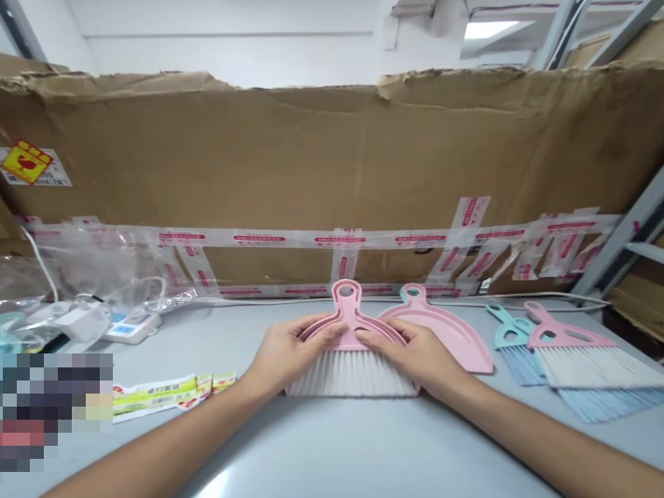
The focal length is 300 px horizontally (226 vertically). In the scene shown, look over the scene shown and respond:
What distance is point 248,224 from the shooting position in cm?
46.7

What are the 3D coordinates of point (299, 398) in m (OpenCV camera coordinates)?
(-0.043, 0.257, 0.373)

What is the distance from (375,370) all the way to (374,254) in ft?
0.790

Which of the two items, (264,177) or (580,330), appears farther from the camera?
(580,330)

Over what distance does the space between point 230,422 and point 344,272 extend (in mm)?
339

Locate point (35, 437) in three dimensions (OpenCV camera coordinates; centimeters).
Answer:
(-37.7, 31.7, 33.9)

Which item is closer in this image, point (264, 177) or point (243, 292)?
point (264, 177)

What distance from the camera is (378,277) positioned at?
574mm

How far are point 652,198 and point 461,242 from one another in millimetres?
282

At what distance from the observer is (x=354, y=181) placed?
0.440 m

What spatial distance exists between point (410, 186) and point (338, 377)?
367 mm

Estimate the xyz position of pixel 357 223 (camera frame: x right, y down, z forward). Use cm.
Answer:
(4.0, -5.4, 48.3)

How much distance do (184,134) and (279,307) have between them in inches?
17.21

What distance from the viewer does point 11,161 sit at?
0.413 m

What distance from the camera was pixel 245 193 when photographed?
0.435 meters

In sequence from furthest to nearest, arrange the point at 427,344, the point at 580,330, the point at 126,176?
1. the point at 580,330
2. the point at 126,176
3. the point at 427,344

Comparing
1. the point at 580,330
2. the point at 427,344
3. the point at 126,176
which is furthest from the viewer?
the point at 580,330

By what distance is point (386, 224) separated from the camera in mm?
489

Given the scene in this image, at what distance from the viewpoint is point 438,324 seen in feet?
1.628

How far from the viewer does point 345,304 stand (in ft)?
1.326

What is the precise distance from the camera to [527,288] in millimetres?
632

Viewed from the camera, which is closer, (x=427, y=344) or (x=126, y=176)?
(x=427, y=344)

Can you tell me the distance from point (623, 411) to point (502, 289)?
295 millimetres
